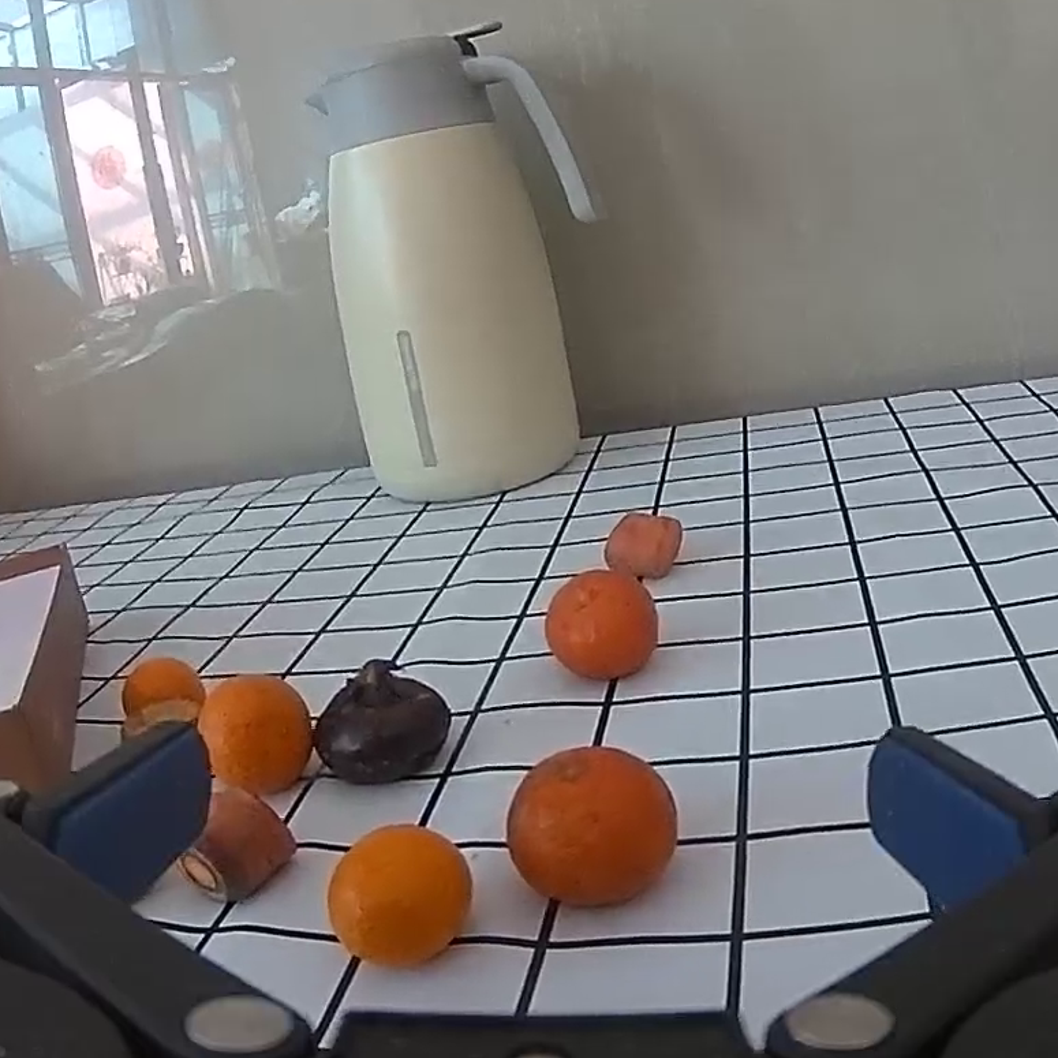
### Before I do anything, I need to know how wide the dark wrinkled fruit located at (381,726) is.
1.5 inches

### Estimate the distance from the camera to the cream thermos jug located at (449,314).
22.2 inches

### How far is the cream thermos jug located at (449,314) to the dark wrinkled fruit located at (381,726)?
12.1 inches

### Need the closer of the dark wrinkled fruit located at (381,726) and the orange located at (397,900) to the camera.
the orange

